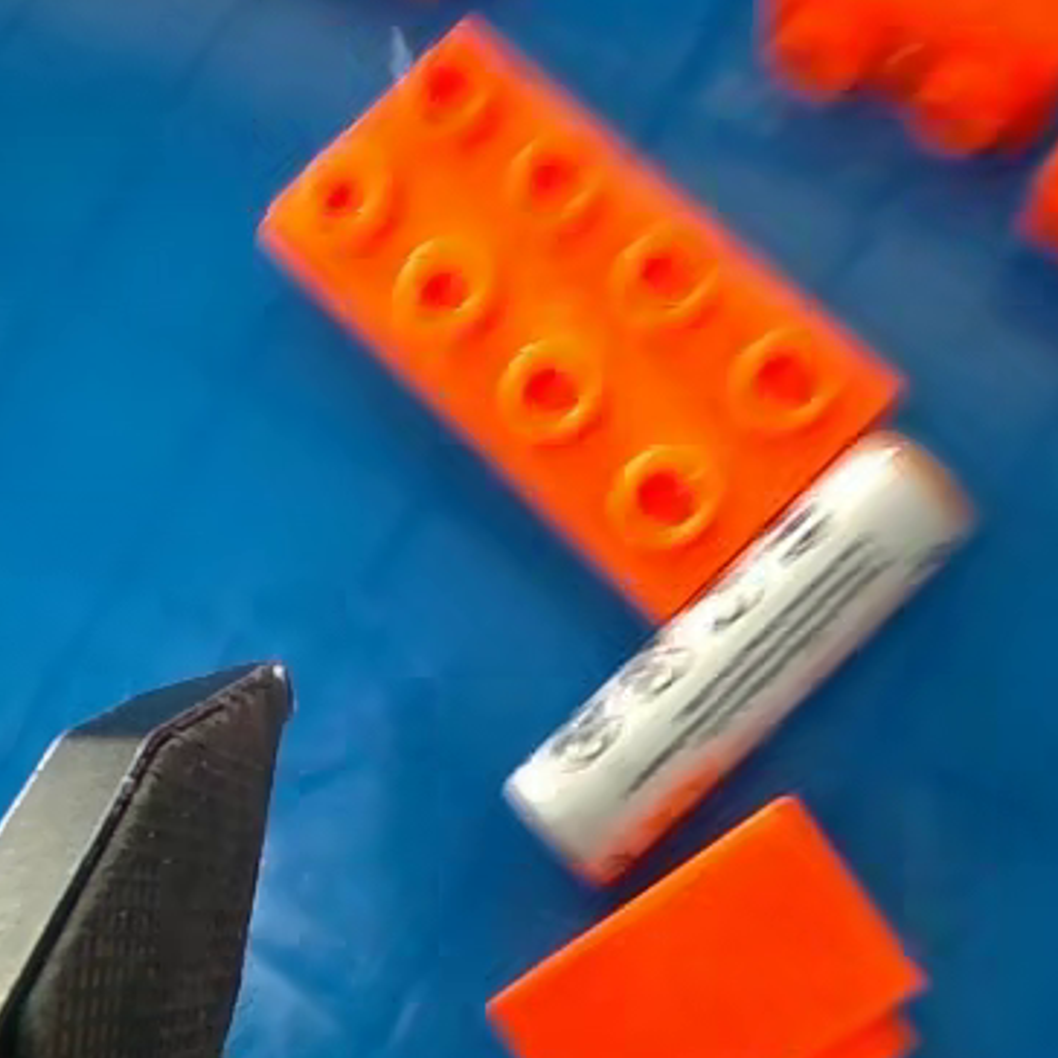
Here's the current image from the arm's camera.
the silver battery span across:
0.014 m
